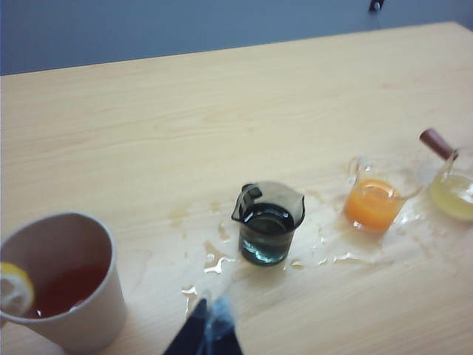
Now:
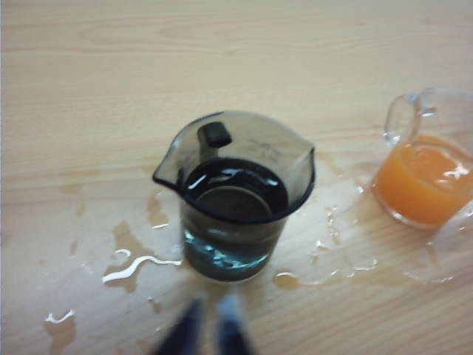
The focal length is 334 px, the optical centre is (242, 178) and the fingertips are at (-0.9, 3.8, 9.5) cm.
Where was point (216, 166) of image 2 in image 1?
[256, 208]
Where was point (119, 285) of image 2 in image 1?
[213, 272]
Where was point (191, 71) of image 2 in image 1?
[227, 145]
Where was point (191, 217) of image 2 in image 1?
[250, 234]
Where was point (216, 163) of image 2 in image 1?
[256, 207]
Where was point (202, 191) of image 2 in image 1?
[249, 221]
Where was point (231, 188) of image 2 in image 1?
[264, 218]
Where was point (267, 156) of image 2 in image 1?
[281, 201]
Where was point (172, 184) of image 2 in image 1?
[238, 219]
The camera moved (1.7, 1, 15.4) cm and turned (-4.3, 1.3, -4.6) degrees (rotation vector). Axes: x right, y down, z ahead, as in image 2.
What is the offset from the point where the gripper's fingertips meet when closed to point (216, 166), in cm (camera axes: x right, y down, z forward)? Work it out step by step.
In image 1: (256, 208)
Lens distortion: small
With the camera's turn undone = (256, 208) rotated by (4.3, -1.3, 4.6) degrees = (247, 184)
Parallax in x = 247 - 216 = 31 px
Pixels from centre = 247 - 242 = 5 px
Depth = (focal length * move right - pixels from centre * move ahead) / parallax = (334 * 1.7 - 5 * 15.4) / 31 = (567.8 - 77) / 31 = 490.8 / 31 = 15.8 cm
Right of the camera = (x - centre x) * depth / focal length = (216 - 242) * 15.8 / 334 = -1.2 cm
Down from the camera = (y - centre y) * depth / focal length = (166 - 178) * 15.8 / 334 = -0.6 cm
Offset = (right, down, depth) - fingertips = (-1.2, -0.6, 15.8) - (-0.9, 3.8, 9.5) = (-0.3, -4.4, 6.3) cm
Between the fingers? no
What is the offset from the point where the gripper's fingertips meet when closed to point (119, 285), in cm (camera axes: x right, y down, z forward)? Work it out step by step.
In image 1: (213, 272)
Lens distortion: small
With the camera's turn undone = (213, 272) rotated by (4.3, -1.3, 4.6) degrees = (200, 243)
Parallax in x = 200 - 119 = 81 px
Pixels from centre = 200 - 242 = -42 px
Depth = (focal length * move right - pixels from centre * move ahead) / parallax = (334 * 1.7 - (-42) * 15.4) / 81 = (567.8 - (-646.8)) / 81 = 1214.6 / 81 = 15.0 cm
Right of the camera = (x - centre x) * depth / focal length = (119 - 242) * 15.0 / 334 = -5.5 cm
Down from the camera = (y - centre y) * depth / focal length = (285 - 178) * 15.0 / 334 = 4.8 cm
Offset = (right, down, depth) - fingertips = (-5.5, 4.8, 15.0) - (-0.9, 3.8, 9.5) = (-4.6, 1.0, 5.5) cm
Between the fingers? no
